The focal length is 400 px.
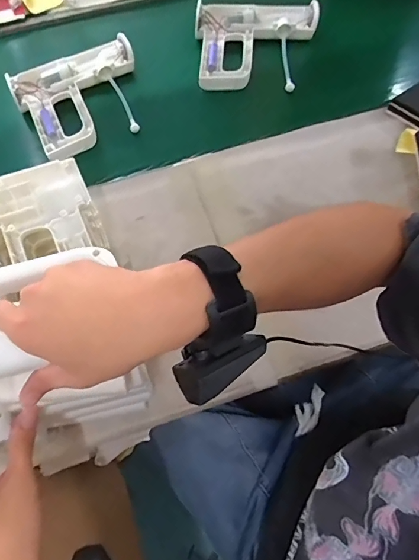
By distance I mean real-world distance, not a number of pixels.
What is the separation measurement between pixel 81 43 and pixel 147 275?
0.688m

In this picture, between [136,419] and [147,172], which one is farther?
[147,172]

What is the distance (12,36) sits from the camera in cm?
71.7

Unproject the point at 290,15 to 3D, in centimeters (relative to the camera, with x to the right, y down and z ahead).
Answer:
(13.6, -45.8, 70.6)

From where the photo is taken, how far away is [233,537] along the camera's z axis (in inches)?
21.90

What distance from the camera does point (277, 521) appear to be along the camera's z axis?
0.564m

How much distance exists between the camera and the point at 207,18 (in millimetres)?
725

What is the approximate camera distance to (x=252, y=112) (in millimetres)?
731

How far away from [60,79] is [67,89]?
0.031m

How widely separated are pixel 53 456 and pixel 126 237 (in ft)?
0.955

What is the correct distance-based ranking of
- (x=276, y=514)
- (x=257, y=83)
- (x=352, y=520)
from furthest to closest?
(x=257, y=83) > (x=276, y=514) > (x=352, y=520)

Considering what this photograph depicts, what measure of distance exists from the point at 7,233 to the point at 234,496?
0.460 meters

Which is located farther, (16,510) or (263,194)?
(263,194)

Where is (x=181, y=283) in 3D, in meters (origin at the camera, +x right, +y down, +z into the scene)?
(-0.018, 0.002, 0.252)

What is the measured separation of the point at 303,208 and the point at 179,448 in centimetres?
40.1

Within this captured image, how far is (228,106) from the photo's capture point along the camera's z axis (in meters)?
0.723

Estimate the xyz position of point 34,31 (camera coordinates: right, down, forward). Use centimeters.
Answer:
(-33.6, -47.2, 72.8)

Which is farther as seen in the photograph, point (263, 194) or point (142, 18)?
point (142, 18)

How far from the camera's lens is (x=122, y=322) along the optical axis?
0.241 metres

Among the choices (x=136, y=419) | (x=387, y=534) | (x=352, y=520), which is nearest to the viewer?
(x=387, y=534)

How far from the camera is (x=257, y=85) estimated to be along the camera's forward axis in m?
0.709

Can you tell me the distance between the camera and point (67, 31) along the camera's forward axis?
73.8 centimetres

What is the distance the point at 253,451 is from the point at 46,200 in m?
0.466
